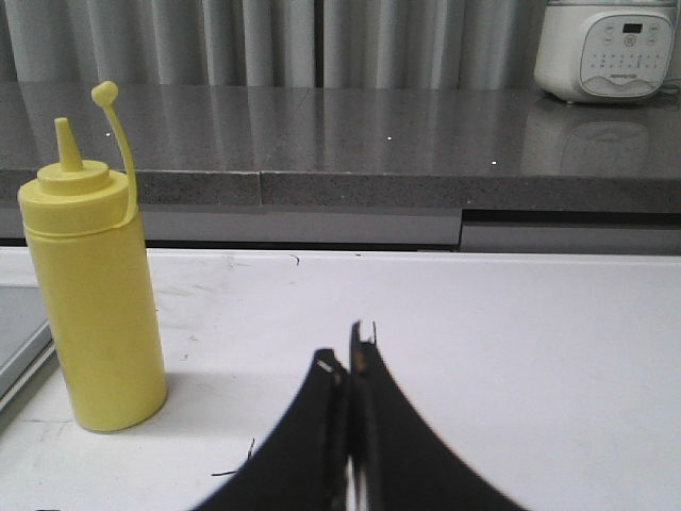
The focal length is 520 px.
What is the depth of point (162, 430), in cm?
35.3
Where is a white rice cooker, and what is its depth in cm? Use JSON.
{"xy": [607, 48], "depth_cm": 82.1}
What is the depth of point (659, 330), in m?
0.460
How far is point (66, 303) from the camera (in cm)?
30.7
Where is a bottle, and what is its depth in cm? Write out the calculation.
Pixel: (96, 293)
Edge pixels: (64, 119), (123, 428)
Size in the image = √((123 - 64)² + (428 - 119)²) = 315 px
True size ≈ 20.0 cm
Distance from the camera = focal length × true size / size in the image = 520 × 20.0 / 315 = 33.0 cm
